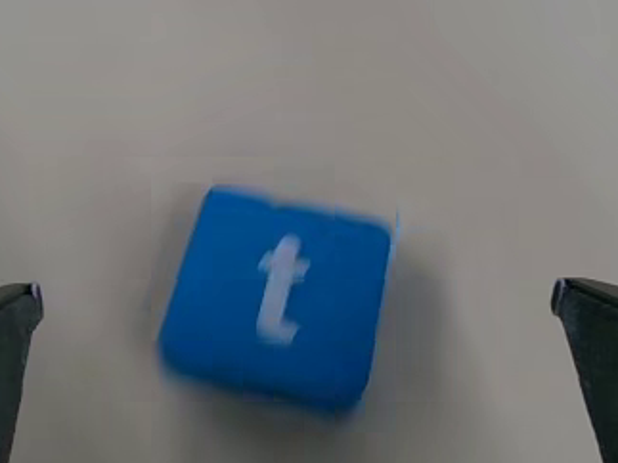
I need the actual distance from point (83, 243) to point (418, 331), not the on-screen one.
about 2.3 inches
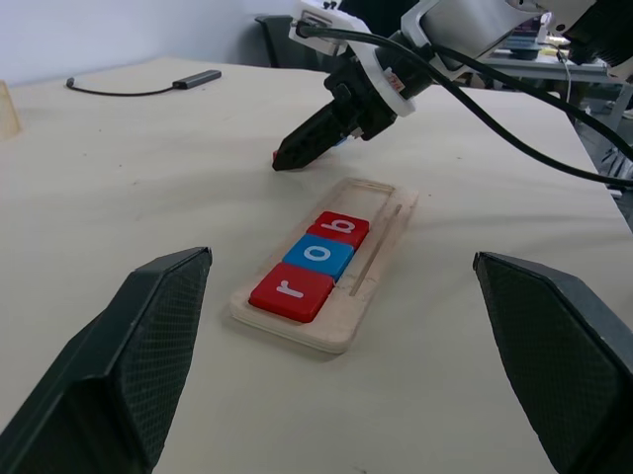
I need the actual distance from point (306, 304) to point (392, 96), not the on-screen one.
about 7.0 inches
